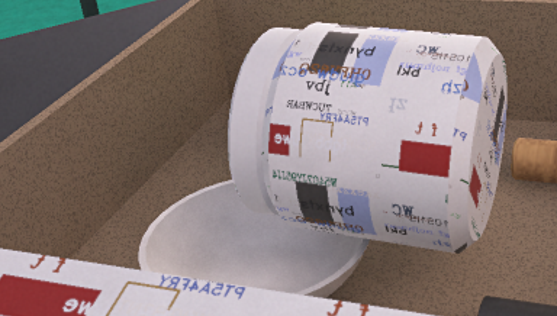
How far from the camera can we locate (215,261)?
1.388ft

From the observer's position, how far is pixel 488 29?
0.495 m

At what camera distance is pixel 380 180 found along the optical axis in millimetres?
329

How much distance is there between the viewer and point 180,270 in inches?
16.14

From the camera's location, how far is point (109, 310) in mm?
270

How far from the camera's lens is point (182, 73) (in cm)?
53.2

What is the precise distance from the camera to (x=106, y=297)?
0.900 feet

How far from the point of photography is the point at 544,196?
44.2 centimetres
